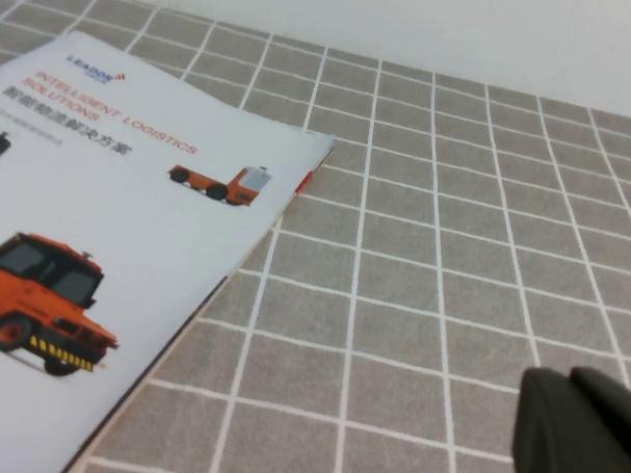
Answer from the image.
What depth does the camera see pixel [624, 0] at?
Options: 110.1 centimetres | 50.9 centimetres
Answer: 50.9 centimetres
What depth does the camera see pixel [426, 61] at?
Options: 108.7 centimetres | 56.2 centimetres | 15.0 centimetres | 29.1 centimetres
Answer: 56.2 centimetres
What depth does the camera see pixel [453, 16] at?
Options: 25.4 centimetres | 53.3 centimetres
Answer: 53.3 centimetres
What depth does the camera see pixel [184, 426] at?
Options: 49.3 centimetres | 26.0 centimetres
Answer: 26.0 centimetres
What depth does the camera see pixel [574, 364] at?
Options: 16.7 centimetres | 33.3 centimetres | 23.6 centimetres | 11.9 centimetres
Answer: 33.3 centimetres
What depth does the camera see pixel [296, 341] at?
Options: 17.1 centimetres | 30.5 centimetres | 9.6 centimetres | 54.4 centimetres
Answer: 30.5 centimetres
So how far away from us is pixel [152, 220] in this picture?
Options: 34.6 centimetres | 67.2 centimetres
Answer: 34.6 centimetres
